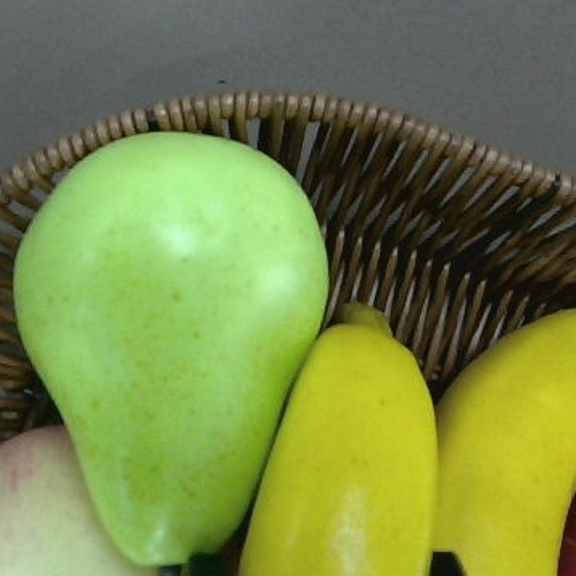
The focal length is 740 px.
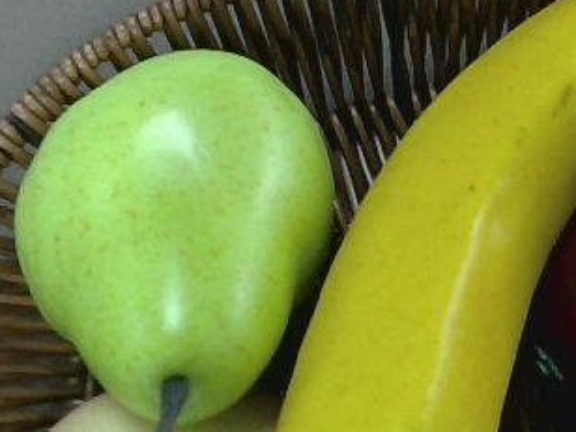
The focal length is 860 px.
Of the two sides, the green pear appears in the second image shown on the left.
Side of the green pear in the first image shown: left.
